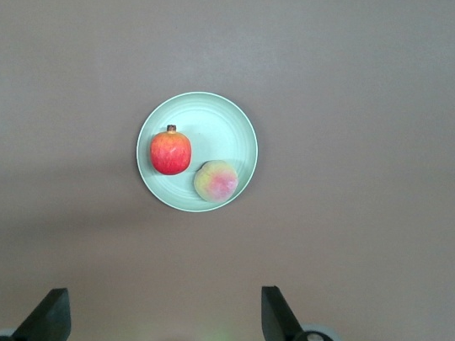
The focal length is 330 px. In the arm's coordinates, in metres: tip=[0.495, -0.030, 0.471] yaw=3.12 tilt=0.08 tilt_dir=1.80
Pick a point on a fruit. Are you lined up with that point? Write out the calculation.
Fruit: at (171, 146)
Going straight down, the gripper lands at: (173, 164)
Offset right in the picture ≈ -0.003 m
Offset up in the picture ≈ 0.032 m
Picture right, in the arm's axes = (cos(yaw), sin(yaw)) = (cos(3.12), sin(3.12)) = (-1.000, 0.022)
Picture up, in the arm's axes = (-sin(yaw), cos(yaw)) = (-0.022, -1.000)
Move = offset right · picture right + offset up · picture up = -0.003 · (-1.000, 0.022) + 0.032 · (-0.022, -1.000) = (0.002, -0.032) m
New position = tip + move = (0.495, -0.030) + (0.002, -0.032) = (0.497, -0.062) m
Distance to move = √(0.002² + (-0.032)²) = 0.032 m
Lined up (within 0.02 m)? 0.032 ≥ 0.02, so no
